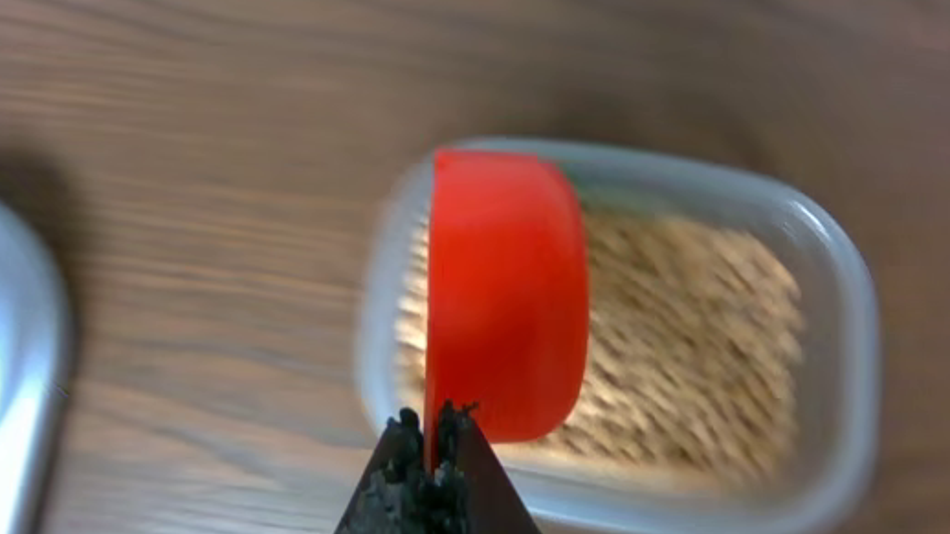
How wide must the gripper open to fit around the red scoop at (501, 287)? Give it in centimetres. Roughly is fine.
3 centimetres

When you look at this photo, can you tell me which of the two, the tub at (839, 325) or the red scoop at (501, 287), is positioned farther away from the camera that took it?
The tub

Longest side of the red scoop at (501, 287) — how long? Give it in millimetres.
57 millimetres

